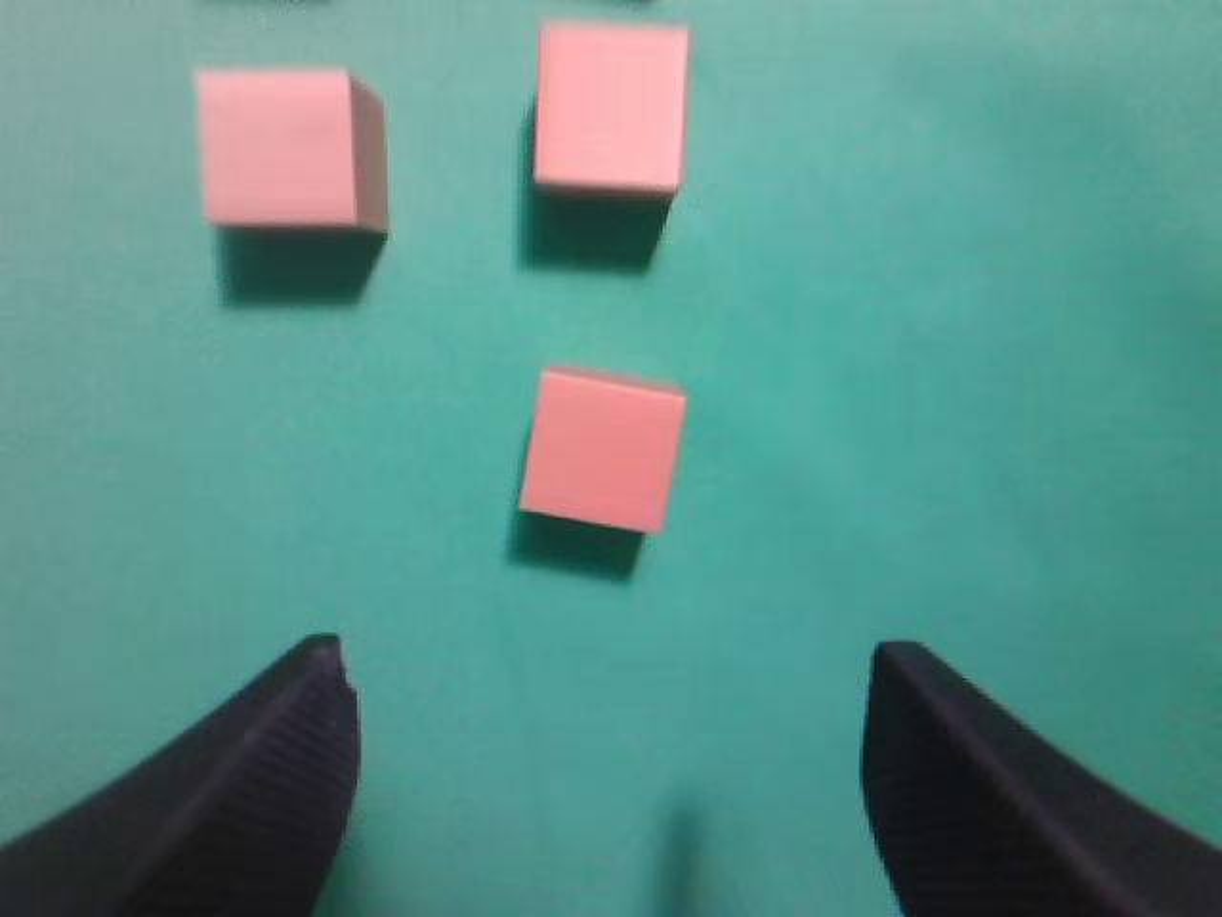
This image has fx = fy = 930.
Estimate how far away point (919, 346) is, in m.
0.22
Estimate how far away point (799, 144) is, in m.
0.22
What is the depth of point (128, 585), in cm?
22.3
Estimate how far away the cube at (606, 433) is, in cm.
19.3
